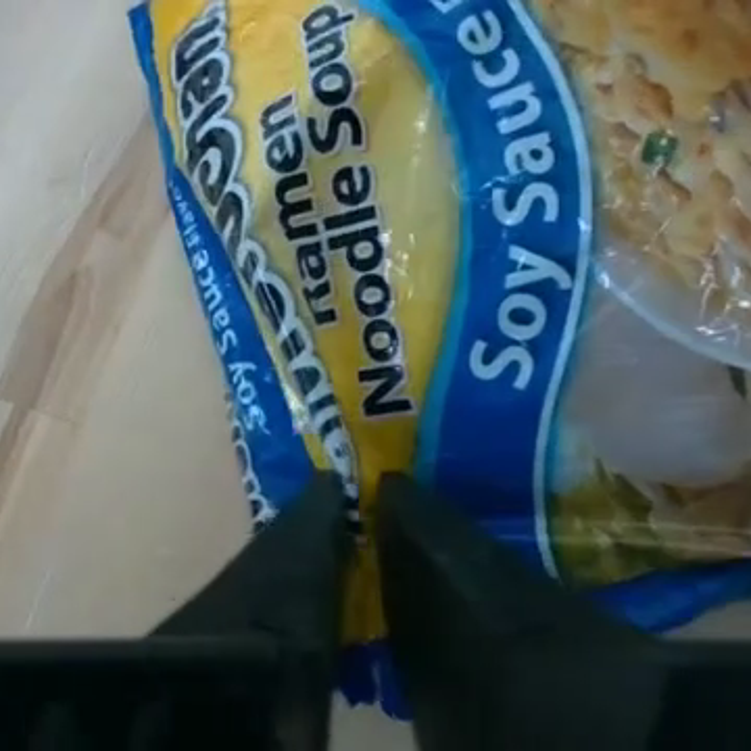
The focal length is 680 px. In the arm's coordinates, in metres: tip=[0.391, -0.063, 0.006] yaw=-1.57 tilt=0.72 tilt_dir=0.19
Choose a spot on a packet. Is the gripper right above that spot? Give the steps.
Packet: at (501, 293)
Where the gripper would land: (364, 509)
Offset right in the image ≈ 0.022 m
Offset up in the image ≈ 0.024 m
Image right, in the arm's axes = (cos(yaw), sin(yaw)) = (cos(-1.57), sin(-1.57)) = (0.001, -1.000)
Image up, in the arm's axes = (-sin(yaw), cos(yaw)) = (1.000, 0.001)
Move = offset right · image right + offset up · image up = 0.022 · (0.001, -1.000) + 0.024 · (1.000, 0.001) = (0.024, -0.022) m
New position = tip + move = (0.391, -0.063) + (0.024, -0.022) = (0.415, -0.085) m
Distance to move = √(0.024² + (-0.022)²) = 0.033 m
Lined up (within 0.02 m)? 0.033 ≥ 0.02, so no
